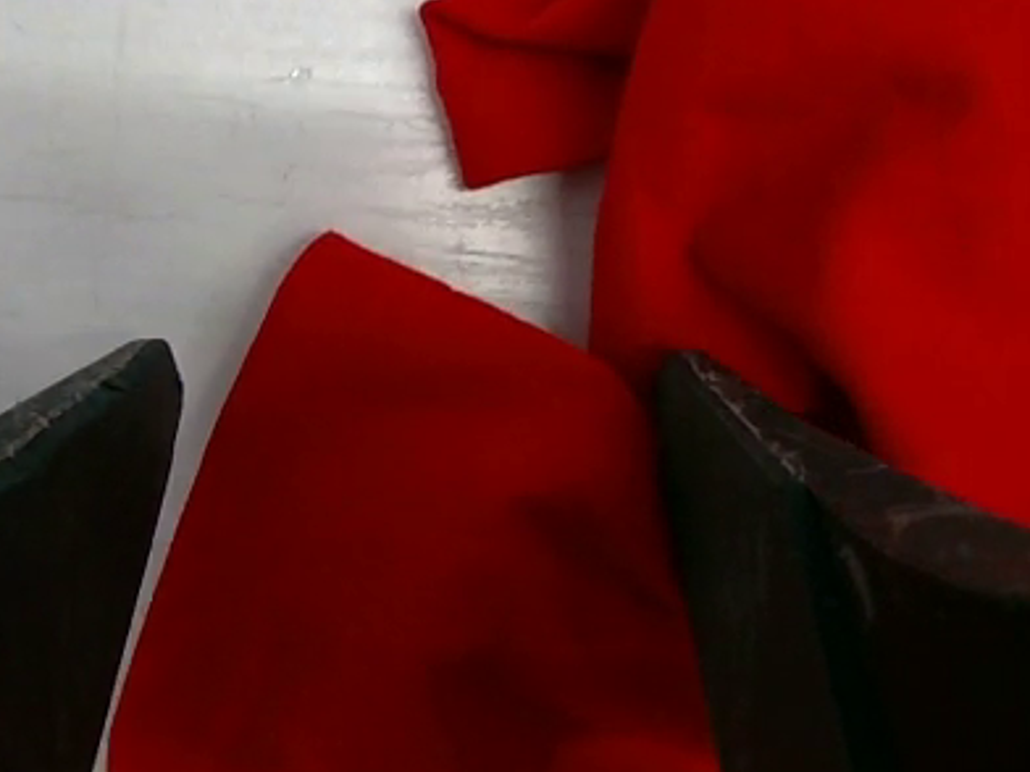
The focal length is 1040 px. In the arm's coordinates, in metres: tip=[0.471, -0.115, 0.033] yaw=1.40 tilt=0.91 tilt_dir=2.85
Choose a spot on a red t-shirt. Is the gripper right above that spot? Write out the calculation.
Red t-shirt: pixel (416, 639)
Where the gripper would land: (407, 367)
Error right in the picture: about 0.001 m
Error up in the picture: about -0.040 m
Picture right, in the arm's axes = (cos(yaw), sin(yaw)) = (cos(1.40), sin(1.40)) = (0.170, 0.985)
Picture up, in the arm's axes = (-sin(yaw), cos(yaw)) = (-0.985, 0.170)
Move = error right * picture right + error up * picture up = 0.001 * (0.170, 0.985) + (-0.040) * (-0.985, 0.170) = (0.040, -0.006) m
New position = tip + move = (0.471, -0.115) + (0.040, -0.006) = (0.511, -0.121) m
Length of the move = sqrt(0.040^2 + (-0.006)^2) = 0.040 m
Lined up (within 0.02 m)? 0.040 >= 0.02, so no
